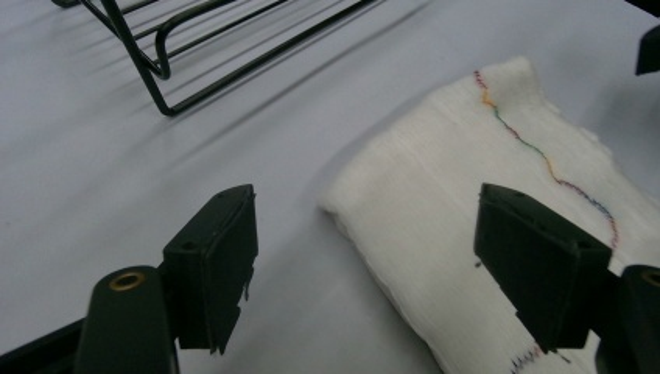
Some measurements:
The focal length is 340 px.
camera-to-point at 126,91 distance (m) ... 0.173
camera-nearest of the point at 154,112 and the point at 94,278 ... point at 94,278
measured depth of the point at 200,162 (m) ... 0.158
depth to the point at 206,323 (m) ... 0.068
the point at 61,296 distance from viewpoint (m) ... 0.125
